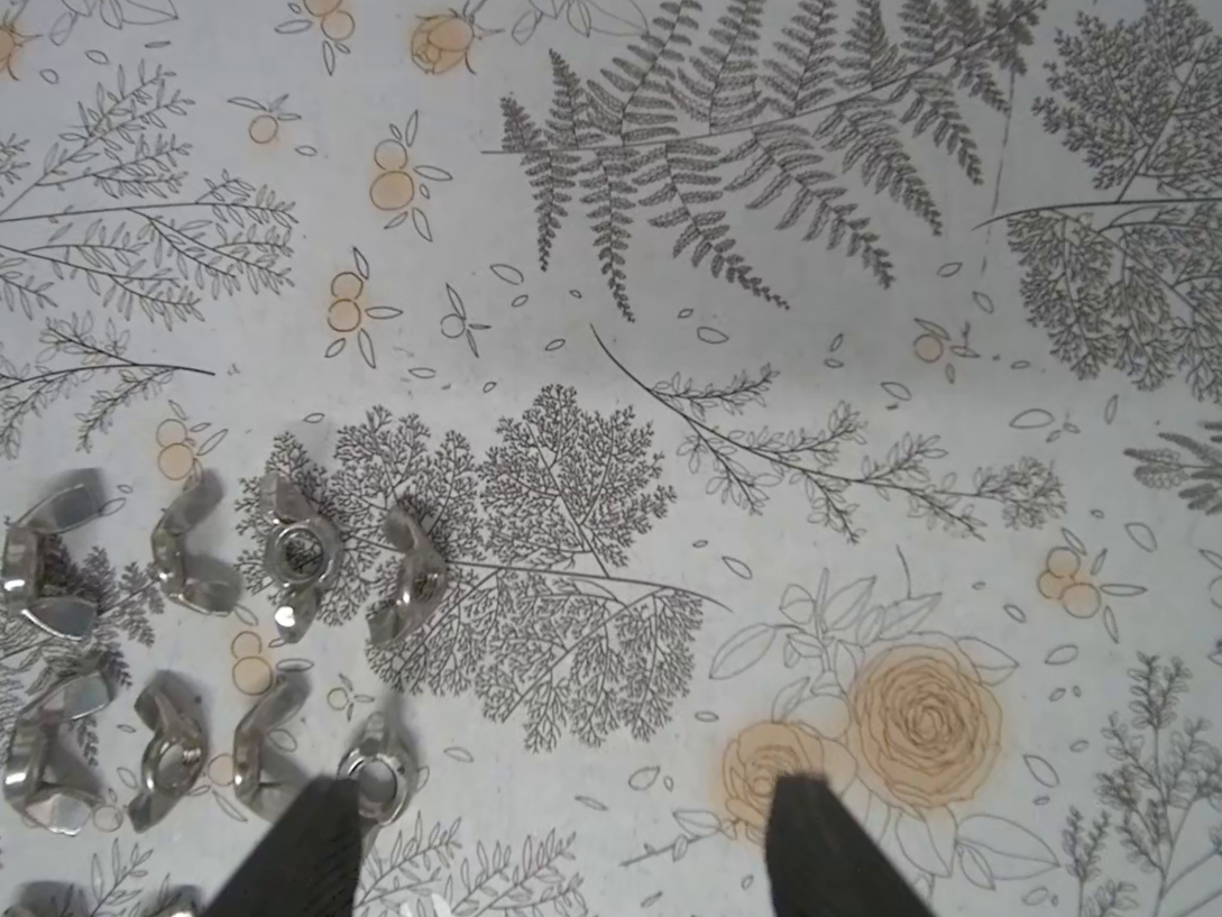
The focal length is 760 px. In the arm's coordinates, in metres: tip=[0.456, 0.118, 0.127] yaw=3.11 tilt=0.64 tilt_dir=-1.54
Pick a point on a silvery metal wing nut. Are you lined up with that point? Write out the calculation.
Silvery metal wing nut: at (53, 789)
Going straight down, the gripper lands at: (587, 669)
Error right in the image ≈ -0.140 m
Error up in the image ≈ -0.030 m
Image right, in the arm's axes = (cos(yaw), sin(yaw)) = (cos(3.11), sin(3.11)) = (-1.000, 0.032)
Image up, in the arm's axes = (-sin(yaw), cos(yaw)) = (-0.032, -1.000)
Move = error right × image right + error up × image up = -0.140 × (-1.000, 0.032) + (-0.030) × (-0.032, -1.000) = (0.141, 0.026) m
New position = tip + move = (0.456, 0.118) + (0.141, 0.026) = (0.597, 0.144) m
Length of the move = √(0.141² + 0.026²) = 0.143 m
Lined up (within 0.02 m)? 0.143 ≥ 0.02, so no
